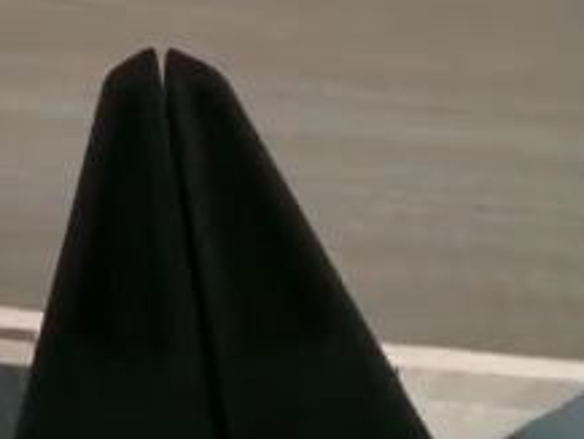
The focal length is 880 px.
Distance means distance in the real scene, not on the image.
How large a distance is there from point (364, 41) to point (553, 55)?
112mm

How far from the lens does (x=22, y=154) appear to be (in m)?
0.48

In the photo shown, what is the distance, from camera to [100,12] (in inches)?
20.95

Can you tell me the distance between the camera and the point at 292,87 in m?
0.53

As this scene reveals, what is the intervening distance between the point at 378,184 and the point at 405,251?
0.04 metres

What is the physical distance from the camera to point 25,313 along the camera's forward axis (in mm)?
448

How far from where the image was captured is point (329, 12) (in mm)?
560

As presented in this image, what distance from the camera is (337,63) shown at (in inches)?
21.46

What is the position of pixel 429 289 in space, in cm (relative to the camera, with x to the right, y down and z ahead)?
(6.7, 3.5, 49.5)

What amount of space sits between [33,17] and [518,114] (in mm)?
293

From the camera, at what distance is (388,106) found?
1.766 ft

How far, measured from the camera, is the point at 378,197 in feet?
1.68

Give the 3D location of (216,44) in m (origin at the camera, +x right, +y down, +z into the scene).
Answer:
(-0.046, -0.107, 0.537)

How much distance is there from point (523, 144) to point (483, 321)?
0.371ft

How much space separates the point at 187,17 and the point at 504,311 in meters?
0.24

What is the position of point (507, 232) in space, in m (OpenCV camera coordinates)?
(0.111, 0.005, 0.517)

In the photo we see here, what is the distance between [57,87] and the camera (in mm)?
505
